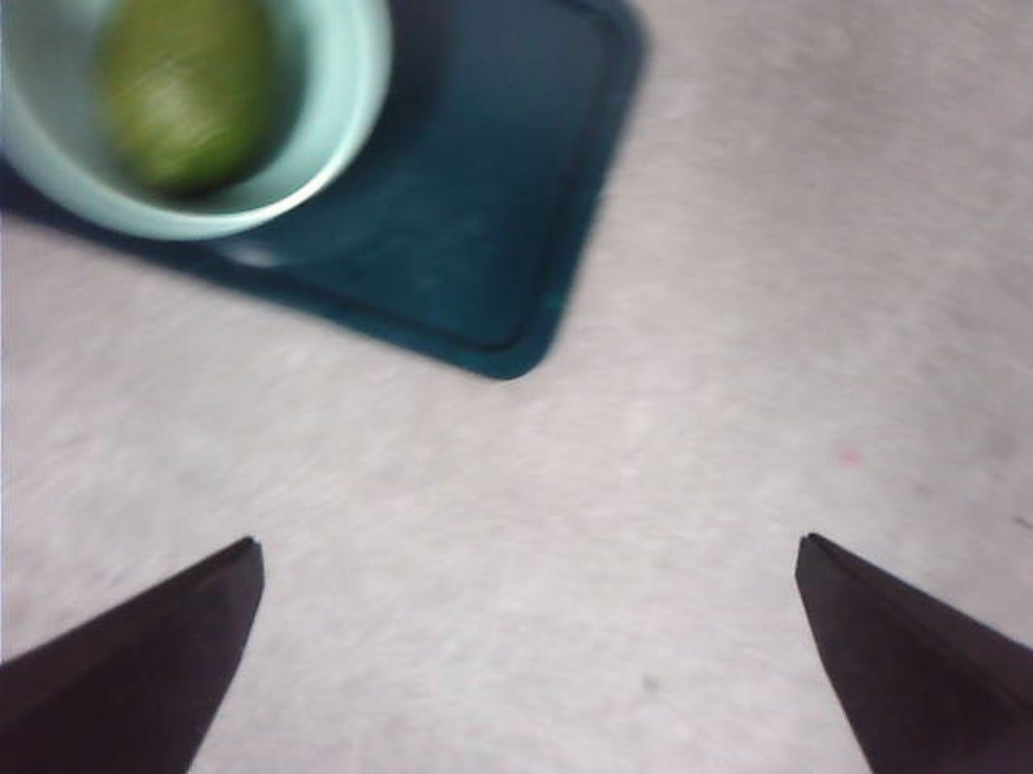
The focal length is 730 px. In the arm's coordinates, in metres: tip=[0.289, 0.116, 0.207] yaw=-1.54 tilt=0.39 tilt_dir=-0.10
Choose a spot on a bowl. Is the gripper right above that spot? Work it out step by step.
Bowl: at (331, 41)
Spot straight below the gripper: (506, 459)
Offset right in the picture ≈ -0.062 m
Offset up in the picture ≈ 0.148 m
Picture right, in the arm's axes = (cos(yaw), sin(yaw)) = (cos(-1.54), sin(-1.54)) = (0.031, -1.000)
Picture up, in the arm's axes = (-sin(yaw), cos(yaw)) = (1.000, 0.031)
Move = offset right × picture right + offset up × picture up = -0.062 × (0.031, -1.000) + 0.148 × (1.000, 0.031) = (0.146, 0.067) m
Target = tip + move = (0.289, 0.116) + (0.146, 0.067) = (0.435, 0.183) m
Distance to move = √(0.146² + 0.067²) = 0.161 m
Lined up (within 0.02 m)? 0.161 ≥ 0.02, so no
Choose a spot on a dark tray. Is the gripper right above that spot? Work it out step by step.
Dark tray: at (439, 250)
Spot straight below the gripper: (506, 459)
Offset right in the picture ≈ -0.028 m
Offset up in the picture ≈ 0.086 m
Picture right, in the arm's axes = (cos(yaw), sin(yaw)) = (cos(-1.54), sin(-1.54)) = (0.031, -1.000)
Picture up, in the arm's axes = (-sin(yaw), cos(yaw)) = (1.000, 0.031)
Move = offset right × picture right + offset up × picture up = -0.028 × (0.031, -1.000) + 0.086 × (1.000, 0.031) = (0.085, 0.031) m
Target = tip + move = (0.289, 0.116) + (0.085, 0.031) = (0.374, 0.147) m
Distance to move = √(0.085² + 0.031²) = 0.090 m
Lined up (within 0.02 m)? 0.090 ≥ 0.02, so no
